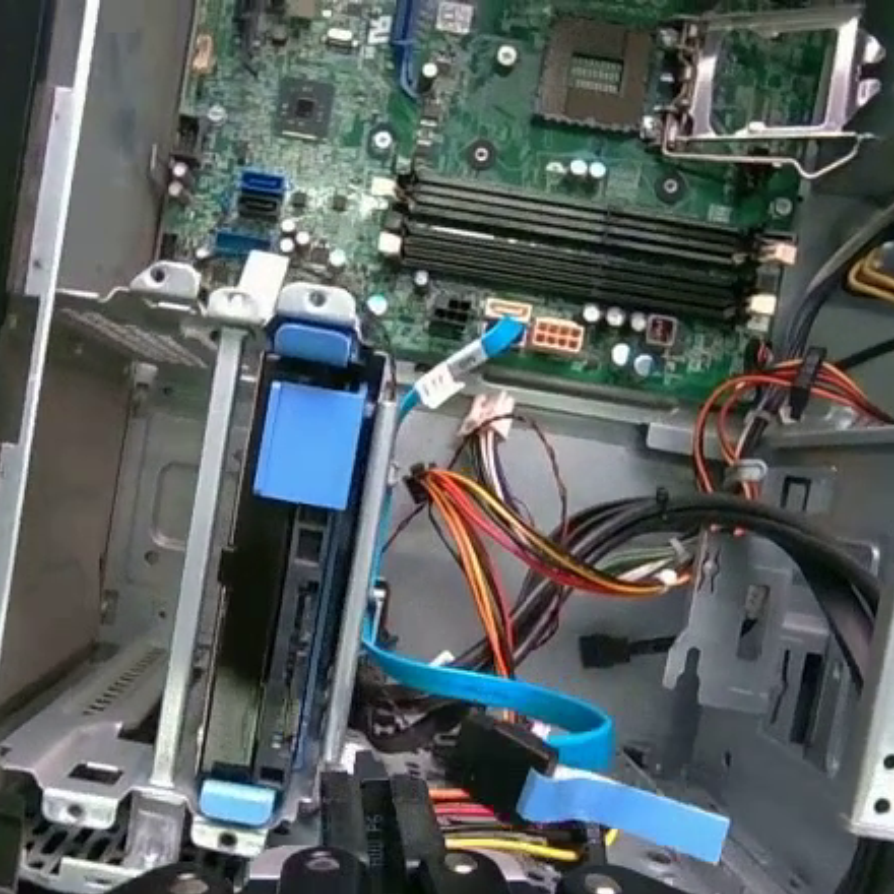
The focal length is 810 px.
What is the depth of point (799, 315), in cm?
30.3
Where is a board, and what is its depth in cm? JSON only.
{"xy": [297, 106], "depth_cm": 31.1}
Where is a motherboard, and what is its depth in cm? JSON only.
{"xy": [450, 161], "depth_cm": 31.2}
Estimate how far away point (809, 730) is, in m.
0.32
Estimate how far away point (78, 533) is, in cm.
28.8
